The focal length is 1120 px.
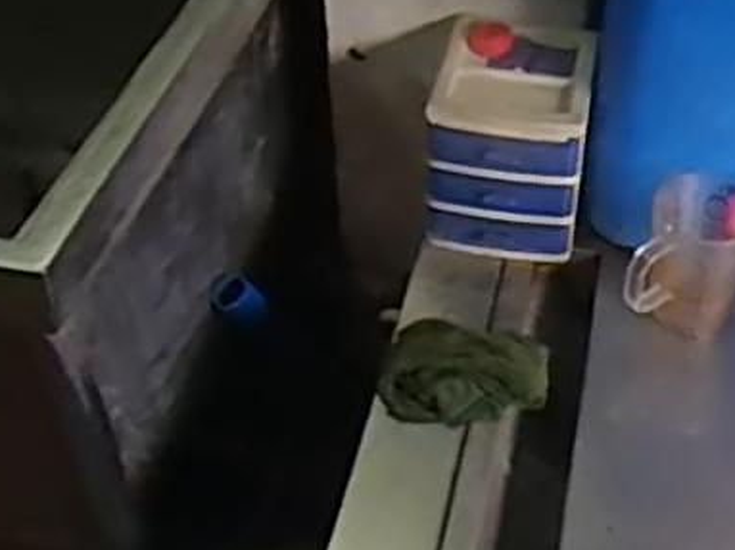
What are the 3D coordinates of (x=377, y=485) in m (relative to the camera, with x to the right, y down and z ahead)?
(0.012, 0.155, 0.839)

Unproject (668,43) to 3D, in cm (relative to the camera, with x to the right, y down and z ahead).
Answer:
(24.2, -18.6, 86.0)

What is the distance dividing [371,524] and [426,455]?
2.95 inches

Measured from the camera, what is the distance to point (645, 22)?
0.870m

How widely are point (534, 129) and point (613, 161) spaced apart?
8.7 cm

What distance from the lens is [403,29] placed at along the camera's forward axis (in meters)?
1.072

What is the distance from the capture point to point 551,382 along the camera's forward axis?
934 mm

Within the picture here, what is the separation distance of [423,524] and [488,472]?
0.251ft

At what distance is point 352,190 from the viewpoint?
119.8cm

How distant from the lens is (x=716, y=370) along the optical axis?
3.041ft

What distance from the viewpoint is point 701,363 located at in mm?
933

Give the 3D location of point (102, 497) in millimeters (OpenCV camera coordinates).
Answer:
(-198, 173, 934)

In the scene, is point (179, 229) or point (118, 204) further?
point (179, 229)

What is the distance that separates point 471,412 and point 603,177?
0.247 m

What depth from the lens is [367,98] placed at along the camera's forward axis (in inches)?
44.15

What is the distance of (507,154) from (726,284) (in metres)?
0.213

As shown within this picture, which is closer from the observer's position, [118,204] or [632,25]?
[118,204]

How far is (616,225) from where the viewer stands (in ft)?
3.206

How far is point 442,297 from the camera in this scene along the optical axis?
1008mm

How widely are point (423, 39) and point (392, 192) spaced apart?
0.599 ft
